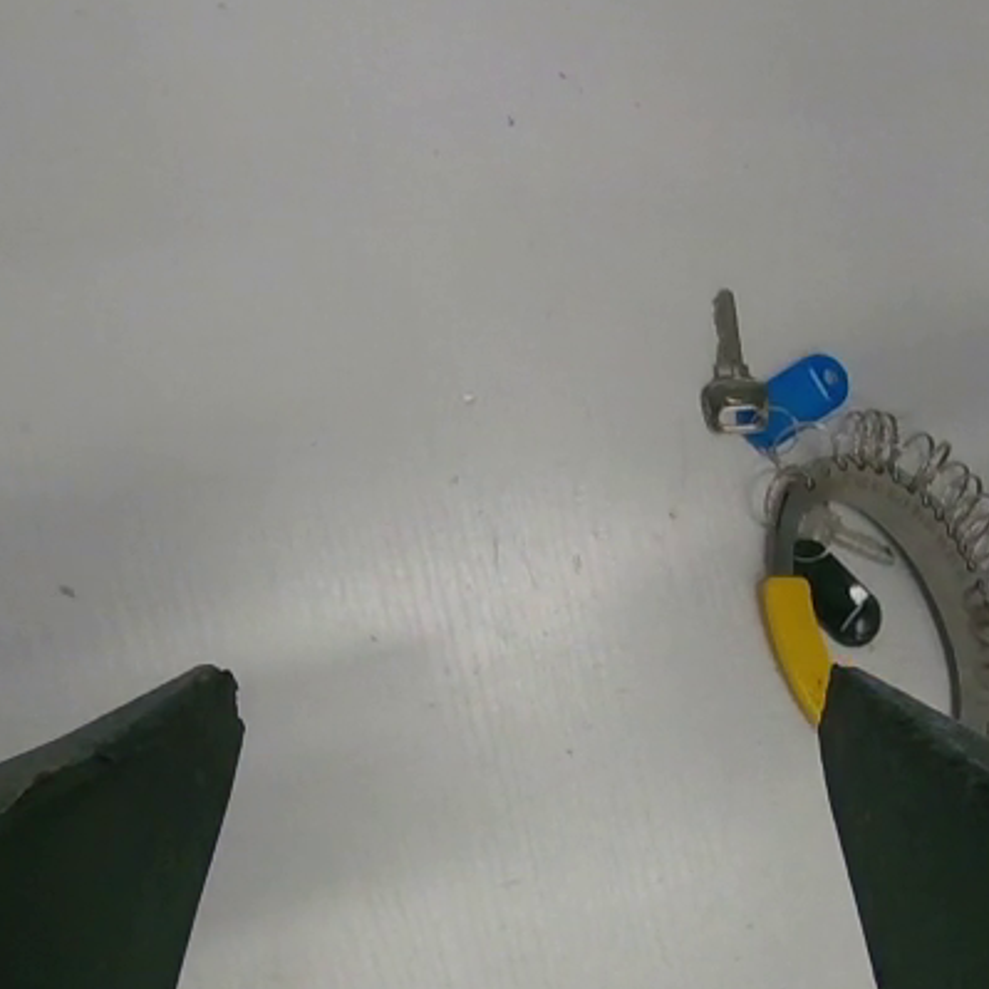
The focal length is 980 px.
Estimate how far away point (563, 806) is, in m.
0.319
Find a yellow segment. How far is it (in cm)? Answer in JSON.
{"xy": [786, 593], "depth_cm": 34.2}
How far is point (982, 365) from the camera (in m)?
0.381
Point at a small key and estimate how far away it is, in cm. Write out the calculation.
Pixel: (732, 400)
Opposite edges: (734, 301), (734, 432)
Size in pixels = 432 - 301 = 131 px
Actual size ≈ 4.8 cm
Distance = focal length × actual size / size in pixels = 980 × 4.8 / 131 = 35.9 cm
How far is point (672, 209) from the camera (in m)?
0.342
